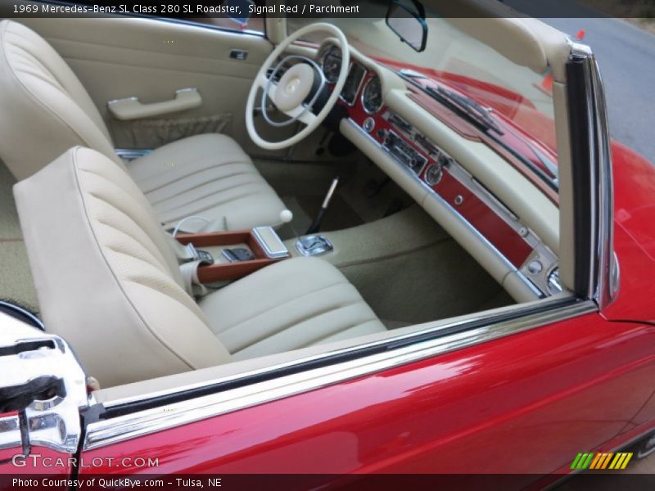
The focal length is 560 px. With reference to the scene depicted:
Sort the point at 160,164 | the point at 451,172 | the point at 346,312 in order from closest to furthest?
the point at 346,312 → the point at 451,172 → the point at 160,164

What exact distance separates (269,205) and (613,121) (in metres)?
1.26

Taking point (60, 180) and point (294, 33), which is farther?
point (294, 33)

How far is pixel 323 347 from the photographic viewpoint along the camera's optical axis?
1.04m

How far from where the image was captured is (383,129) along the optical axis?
2326 mm

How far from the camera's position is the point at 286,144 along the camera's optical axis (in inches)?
91.0

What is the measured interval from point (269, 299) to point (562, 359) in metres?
0.86

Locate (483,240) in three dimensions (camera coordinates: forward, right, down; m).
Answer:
(1.89, 0.52, -0.02)

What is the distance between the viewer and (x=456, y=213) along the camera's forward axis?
78.4 inches

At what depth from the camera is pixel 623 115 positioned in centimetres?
201

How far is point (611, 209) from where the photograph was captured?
3.86 ft

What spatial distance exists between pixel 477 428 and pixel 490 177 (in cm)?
97

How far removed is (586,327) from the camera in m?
1.27

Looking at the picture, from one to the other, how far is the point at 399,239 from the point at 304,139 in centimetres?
81

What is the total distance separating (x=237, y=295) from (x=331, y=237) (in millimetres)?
595

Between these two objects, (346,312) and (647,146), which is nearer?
(346,312)

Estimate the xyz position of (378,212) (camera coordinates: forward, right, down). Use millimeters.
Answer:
(2771, 251, -163)

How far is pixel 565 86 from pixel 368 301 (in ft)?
4.38

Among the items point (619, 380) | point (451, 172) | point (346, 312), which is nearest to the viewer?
point (619, 380)

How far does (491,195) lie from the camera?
1865mm

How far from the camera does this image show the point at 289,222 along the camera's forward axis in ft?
8.92

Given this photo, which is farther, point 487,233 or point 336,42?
point 336,42

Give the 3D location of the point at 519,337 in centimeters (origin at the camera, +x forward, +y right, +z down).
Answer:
(118, 40, 19)
